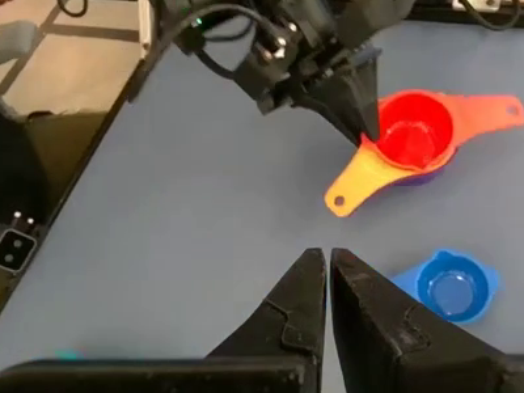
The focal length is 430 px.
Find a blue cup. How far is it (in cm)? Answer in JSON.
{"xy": [451, 282], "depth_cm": 38.1}
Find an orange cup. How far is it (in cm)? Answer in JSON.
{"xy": [431, 121], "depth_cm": 40.6}
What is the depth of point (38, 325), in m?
0.480
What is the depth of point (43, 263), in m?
0.515
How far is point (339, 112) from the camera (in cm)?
39.0
